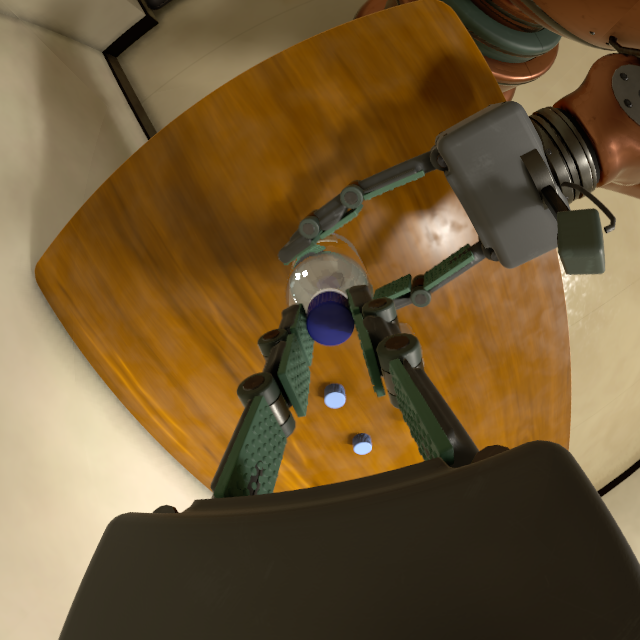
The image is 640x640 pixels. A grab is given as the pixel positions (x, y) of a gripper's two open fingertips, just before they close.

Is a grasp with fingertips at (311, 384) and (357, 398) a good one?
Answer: Yes

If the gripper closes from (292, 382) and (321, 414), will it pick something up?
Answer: No

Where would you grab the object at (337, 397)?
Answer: [[315, 393], [354, 391]]

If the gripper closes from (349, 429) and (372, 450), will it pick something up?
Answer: Yes

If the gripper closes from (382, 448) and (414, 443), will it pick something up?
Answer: No

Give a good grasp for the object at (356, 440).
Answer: [[344, 442], [379, 438]]

